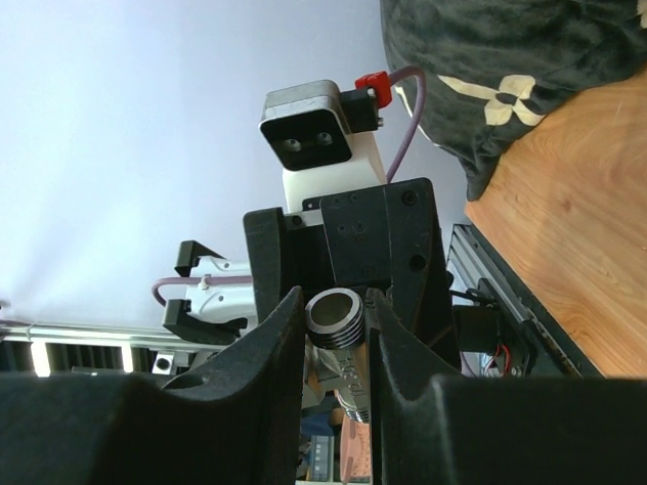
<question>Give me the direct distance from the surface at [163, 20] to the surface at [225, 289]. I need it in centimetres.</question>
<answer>54.4</answer>
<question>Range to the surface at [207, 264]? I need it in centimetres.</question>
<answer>45.5</answer>
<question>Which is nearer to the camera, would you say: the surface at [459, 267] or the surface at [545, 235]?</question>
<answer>surface at [545, 235]</answer>
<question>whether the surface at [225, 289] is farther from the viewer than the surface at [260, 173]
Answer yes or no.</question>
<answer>no</answer>
